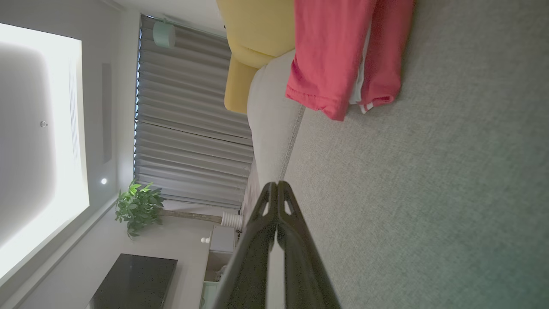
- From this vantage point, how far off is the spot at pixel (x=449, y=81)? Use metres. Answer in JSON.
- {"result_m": 0.128}
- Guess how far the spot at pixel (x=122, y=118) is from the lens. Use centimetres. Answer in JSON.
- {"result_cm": 322.5}
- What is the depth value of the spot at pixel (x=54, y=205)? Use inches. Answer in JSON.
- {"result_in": 99.3}
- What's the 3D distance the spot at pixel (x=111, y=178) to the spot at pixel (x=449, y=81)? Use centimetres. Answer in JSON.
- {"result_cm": 434.4}
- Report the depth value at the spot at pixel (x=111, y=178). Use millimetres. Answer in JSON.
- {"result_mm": 3437}
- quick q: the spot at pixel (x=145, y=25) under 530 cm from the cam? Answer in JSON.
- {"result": true}
